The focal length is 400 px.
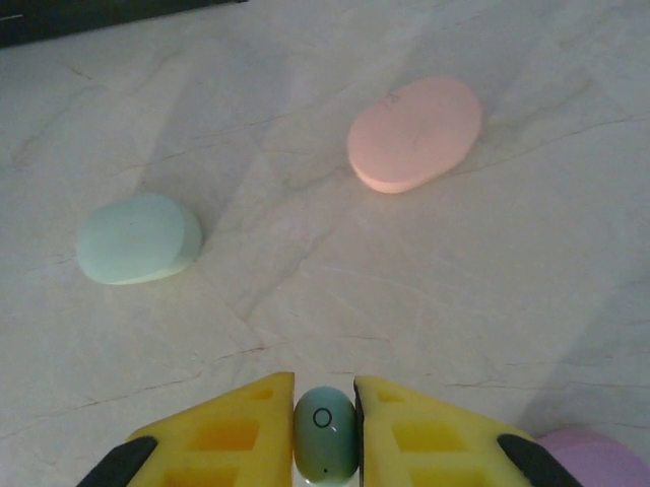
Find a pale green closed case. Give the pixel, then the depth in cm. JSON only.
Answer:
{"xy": [138, 240], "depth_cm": 18.9}

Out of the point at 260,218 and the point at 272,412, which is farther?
the point at 260,218

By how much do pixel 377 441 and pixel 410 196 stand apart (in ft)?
0.479

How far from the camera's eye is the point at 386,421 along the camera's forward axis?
68mm

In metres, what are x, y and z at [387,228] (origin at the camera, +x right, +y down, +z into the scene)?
(0.033, -0.008, 0.194)

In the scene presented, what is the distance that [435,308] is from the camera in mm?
185

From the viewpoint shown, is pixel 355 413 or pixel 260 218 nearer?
pixel 355 413

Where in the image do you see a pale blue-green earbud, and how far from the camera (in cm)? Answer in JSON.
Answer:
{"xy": [325, 429], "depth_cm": 8.0}

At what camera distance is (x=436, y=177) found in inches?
6.96

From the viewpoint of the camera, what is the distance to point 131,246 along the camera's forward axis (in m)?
0.189

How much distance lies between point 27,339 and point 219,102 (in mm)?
171

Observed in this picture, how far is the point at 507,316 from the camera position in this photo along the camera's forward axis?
0.179 metres

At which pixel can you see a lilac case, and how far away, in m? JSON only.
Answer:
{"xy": [594, 458], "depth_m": 0.145}

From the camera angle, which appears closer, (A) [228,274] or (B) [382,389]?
(B) [382,389]

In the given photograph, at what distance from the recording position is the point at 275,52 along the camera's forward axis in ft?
0.714

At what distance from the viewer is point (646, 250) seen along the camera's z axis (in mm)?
172

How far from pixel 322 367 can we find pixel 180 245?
0.089m

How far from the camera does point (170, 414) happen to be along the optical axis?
0.201 meters

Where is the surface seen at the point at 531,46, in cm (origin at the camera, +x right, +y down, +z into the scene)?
(10.3, -9.7, 19.3)

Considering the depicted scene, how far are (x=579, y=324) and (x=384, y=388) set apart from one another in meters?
0.136
